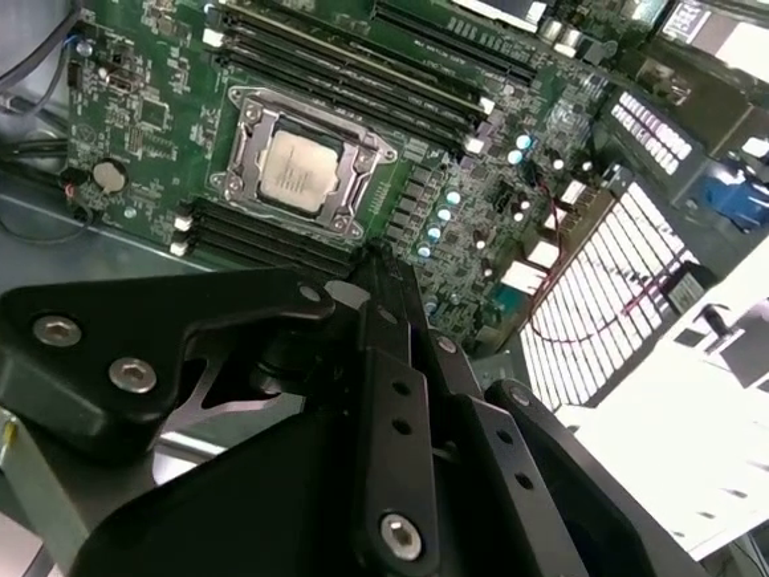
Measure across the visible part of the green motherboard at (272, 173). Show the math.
Real size: about 31.3 cm
Endpoints: (69, 173), (577, 173)
Size in pixels = 577 - 69 = 508 px
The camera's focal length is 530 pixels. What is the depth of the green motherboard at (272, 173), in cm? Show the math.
Depth = focal length * real size / size in pixels = 530 * 31.3 / 508 = 32.7 cm
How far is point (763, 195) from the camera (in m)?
0.178
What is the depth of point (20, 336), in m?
0.070
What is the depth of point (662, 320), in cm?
19.7
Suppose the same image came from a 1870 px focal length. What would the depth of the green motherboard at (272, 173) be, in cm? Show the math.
Depth = focal length * real size / size in pixels = 1870 * 31.3 / 508 = 115.2 cm
